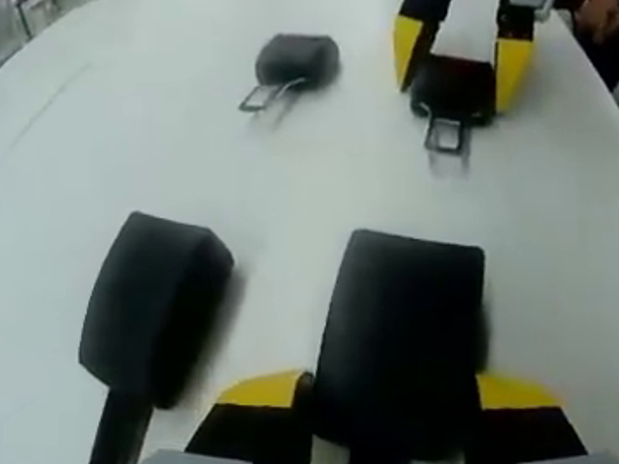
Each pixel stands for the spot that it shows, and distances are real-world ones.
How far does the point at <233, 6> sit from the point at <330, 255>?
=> Approximately 15.2 inches.
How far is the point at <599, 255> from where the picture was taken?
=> Depth: 5.3 inches.
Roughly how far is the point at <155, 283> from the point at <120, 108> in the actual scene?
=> Approximately 8.5 inches.
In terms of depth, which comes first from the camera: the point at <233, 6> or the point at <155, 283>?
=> Pretty sure it's the point at <155, 283>.
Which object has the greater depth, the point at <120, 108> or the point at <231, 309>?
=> Probably the point at <120, 108>.
